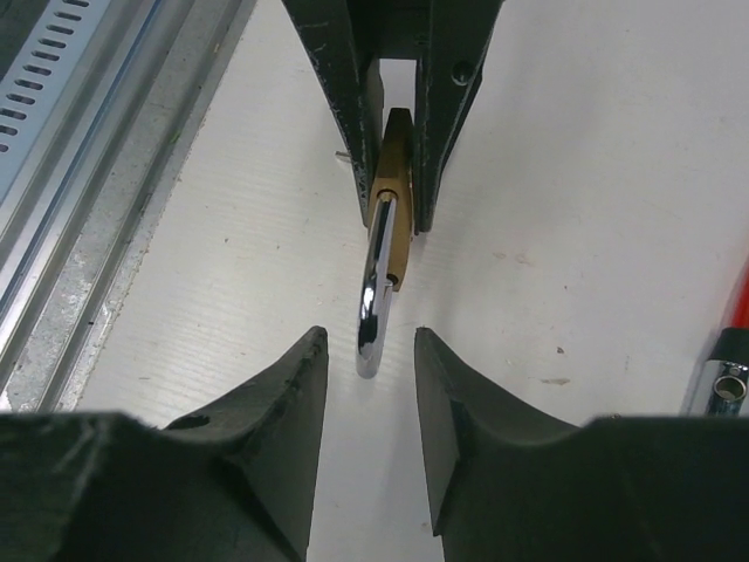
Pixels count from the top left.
Tell me the along-axis distance from the gripper's tips to the brass. [cm] Round it. 7 centimeters.
